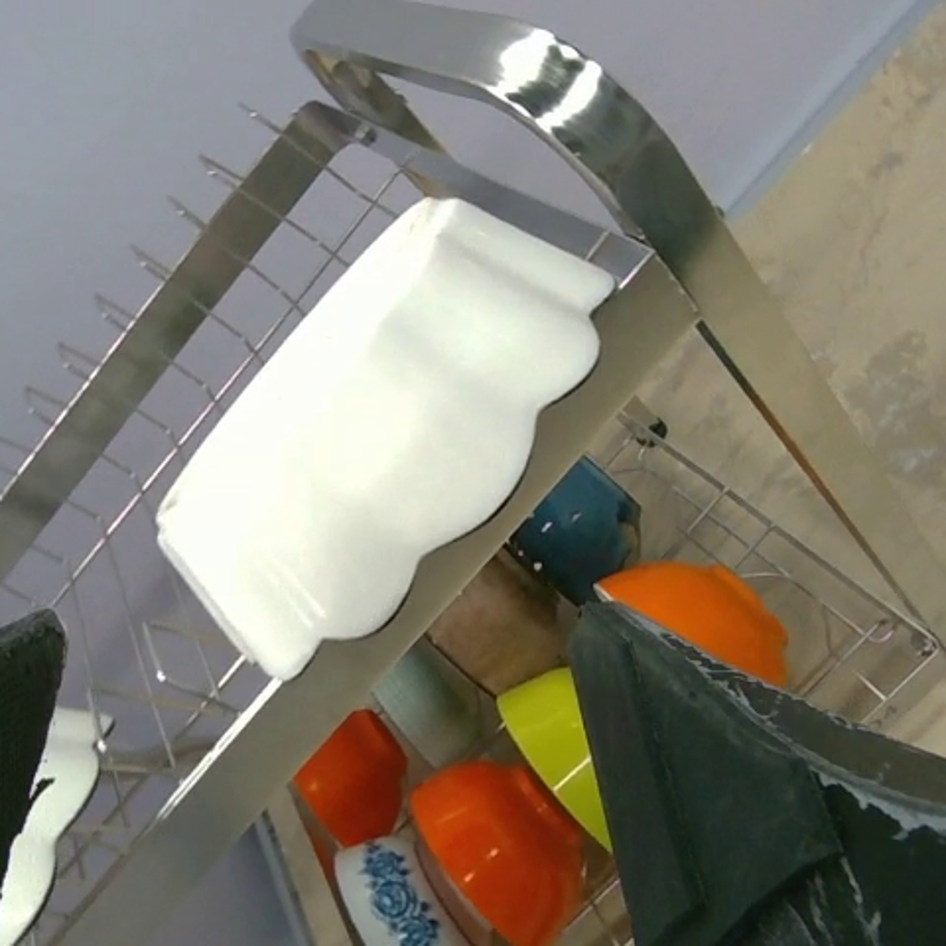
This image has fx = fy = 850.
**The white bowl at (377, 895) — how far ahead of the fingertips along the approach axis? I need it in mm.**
60 millimetres

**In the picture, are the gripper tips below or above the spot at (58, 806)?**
above

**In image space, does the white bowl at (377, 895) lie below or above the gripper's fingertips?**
below

